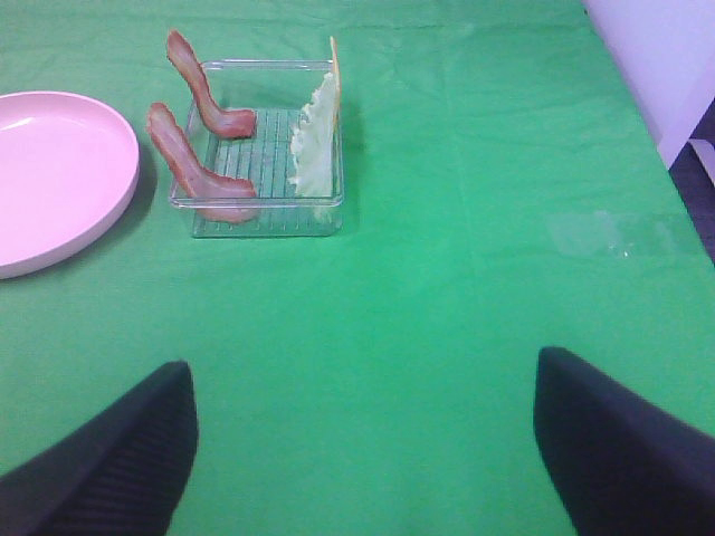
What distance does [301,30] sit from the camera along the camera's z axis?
0.660 m

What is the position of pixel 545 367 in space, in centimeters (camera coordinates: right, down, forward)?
(3.8, 2.4, 11.4)

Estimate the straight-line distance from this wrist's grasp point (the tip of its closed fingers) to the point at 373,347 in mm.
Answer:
282

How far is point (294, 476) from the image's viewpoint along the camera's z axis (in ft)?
1.120

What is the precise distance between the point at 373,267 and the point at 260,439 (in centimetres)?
15.7

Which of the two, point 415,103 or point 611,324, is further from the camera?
point 415,103

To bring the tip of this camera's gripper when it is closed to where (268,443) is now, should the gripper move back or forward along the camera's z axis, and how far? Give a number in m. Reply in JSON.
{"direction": "forward", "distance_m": 0.233}

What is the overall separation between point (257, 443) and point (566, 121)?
43.5cm

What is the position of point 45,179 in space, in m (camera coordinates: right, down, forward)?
(-0.267, -0.058, 0.483)

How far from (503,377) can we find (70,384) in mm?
291

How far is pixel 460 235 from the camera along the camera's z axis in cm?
47.0

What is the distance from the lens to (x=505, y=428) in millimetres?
365

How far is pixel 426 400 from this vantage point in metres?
0.375

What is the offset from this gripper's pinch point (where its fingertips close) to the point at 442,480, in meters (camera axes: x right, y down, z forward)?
(0.052, 0.111, 0.223)

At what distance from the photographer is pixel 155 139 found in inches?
16.76

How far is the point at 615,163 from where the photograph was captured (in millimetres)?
535

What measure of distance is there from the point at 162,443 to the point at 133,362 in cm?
31.1

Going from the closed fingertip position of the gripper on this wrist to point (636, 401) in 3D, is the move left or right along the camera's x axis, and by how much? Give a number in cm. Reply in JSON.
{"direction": "right", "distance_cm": 4.6}

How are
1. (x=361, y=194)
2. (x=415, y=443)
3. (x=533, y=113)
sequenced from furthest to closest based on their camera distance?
(x=533, y=113)
(x=361, y=194)
(x=415, y=443)

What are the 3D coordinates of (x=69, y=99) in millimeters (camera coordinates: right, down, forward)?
(-265, -136, 520)

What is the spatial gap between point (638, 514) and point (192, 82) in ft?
1.607

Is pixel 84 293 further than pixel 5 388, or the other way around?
pixel 84 293

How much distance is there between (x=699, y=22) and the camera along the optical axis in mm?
529

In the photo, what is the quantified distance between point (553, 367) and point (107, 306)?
37.5cm

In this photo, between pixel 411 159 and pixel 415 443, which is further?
pixel 411 159

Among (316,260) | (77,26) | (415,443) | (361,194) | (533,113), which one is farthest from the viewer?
(77,26)

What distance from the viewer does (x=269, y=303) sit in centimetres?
41.9
